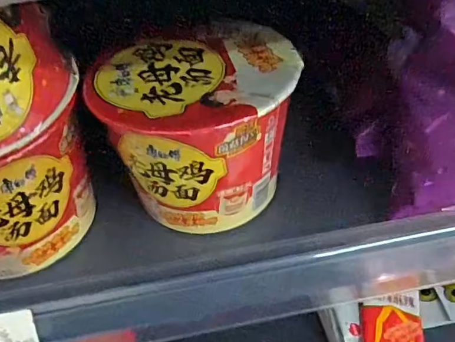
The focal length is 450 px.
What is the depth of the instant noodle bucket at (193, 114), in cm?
31.2
